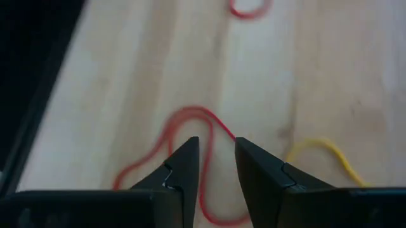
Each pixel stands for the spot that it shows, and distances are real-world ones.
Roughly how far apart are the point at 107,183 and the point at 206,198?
67mm

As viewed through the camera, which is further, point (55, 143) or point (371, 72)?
point (55, 143)

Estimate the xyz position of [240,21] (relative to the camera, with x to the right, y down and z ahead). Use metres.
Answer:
(0.028, -0.065, 0.147)

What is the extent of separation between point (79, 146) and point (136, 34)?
9.7cm

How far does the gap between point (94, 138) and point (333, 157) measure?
152 millimetres

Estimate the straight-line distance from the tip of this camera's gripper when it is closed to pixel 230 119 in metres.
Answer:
0.03

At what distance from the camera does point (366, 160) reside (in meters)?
0.10

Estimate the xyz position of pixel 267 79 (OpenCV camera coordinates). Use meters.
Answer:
(0.041, -0.021, 0.130)

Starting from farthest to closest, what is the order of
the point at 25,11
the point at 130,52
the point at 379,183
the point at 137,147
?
the point at 25,11
the point at 130,52
the point at 137,147
the point at 379,183

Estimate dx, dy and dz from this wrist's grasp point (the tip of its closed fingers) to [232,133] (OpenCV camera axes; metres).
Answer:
(0.008, -0.006, 0.016)

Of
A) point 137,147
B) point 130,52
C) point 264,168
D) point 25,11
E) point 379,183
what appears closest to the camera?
point 264,168

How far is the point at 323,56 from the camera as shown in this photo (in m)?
0.12

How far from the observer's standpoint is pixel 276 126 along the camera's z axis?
0.12m

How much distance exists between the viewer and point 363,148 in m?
0.11

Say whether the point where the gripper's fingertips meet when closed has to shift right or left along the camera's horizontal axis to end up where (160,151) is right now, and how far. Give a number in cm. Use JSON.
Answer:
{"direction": "left", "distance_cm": 3.7}

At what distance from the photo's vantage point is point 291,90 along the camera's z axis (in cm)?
12.4

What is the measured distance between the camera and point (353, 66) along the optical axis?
0.391ft

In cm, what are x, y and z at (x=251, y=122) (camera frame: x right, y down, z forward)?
(2.9, 0.6, 12.5)

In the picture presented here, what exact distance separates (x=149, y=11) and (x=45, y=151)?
5.40 inches

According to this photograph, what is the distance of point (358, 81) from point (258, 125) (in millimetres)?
62

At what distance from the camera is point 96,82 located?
0.16 meters

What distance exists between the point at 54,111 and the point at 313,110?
0.19 metres

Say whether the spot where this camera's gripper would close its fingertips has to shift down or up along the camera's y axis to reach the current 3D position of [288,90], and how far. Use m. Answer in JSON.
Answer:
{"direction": "up", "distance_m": 0.032}

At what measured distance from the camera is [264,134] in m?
0.12

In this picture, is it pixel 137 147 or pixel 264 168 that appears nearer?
pixel 264 168

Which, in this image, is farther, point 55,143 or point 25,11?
point 25,11

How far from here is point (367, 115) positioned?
0.11 metres
